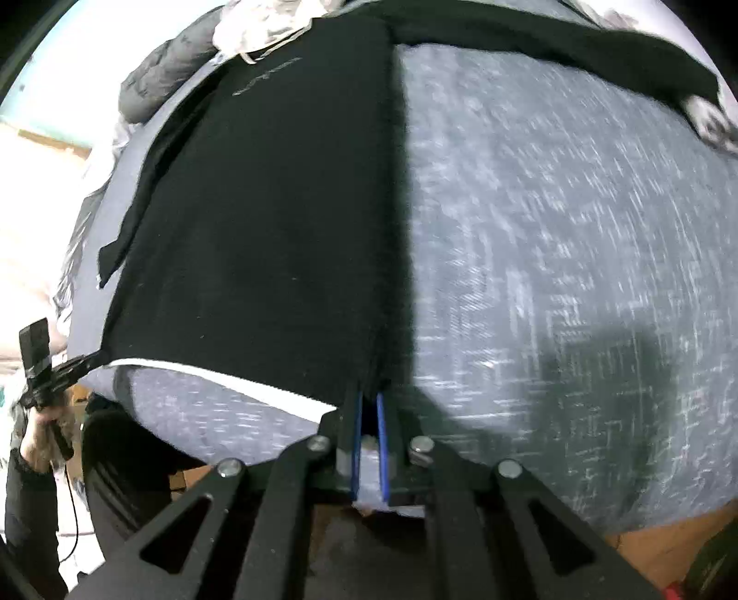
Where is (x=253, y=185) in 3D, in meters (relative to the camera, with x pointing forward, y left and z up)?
(0.210, 0.098, 0.113)

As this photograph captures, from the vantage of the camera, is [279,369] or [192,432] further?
[192,432]

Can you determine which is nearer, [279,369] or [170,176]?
[279,369]

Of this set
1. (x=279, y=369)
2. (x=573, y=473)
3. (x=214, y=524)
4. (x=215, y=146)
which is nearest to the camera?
(x=214, y=524)

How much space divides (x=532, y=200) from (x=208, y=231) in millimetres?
257

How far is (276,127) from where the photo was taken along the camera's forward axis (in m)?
0.226

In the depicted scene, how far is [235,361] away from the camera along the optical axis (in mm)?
159

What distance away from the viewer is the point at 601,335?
95 mm

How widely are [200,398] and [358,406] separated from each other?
17.6 centimetres

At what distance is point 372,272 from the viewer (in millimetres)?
139

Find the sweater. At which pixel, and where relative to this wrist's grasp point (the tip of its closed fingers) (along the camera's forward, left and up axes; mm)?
(258,207), offset (66, 84, 121)

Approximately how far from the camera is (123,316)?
28.1 cm

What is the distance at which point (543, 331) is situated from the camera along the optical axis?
0.356ft

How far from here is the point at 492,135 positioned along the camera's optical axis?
14.0 cm

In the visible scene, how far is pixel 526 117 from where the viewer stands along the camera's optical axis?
132 millimetres

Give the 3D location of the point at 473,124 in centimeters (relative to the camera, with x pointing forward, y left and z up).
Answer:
(14.8, -7.1, 12.9)

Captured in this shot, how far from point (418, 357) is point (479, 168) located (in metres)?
0.114

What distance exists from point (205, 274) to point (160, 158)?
36.7cm
